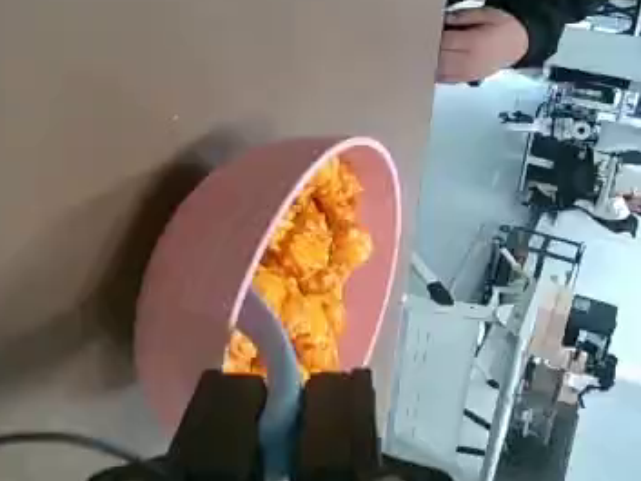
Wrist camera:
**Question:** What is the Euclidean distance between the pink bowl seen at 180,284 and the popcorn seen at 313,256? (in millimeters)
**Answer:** 69 mm.

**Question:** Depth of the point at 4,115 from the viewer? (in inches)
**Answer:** 6.8 in.

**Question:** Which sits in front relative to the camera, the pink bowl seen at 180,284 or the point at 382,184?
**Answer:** The pink bowl seen at 180,284.

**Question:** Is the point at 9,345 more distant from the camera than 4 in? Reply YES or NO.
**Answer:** YES.

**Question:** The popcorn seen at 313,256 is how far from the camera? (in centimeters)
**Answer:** 26.8 cm.

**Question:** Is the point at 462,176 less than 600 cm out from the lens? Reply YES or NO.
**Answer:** YES.

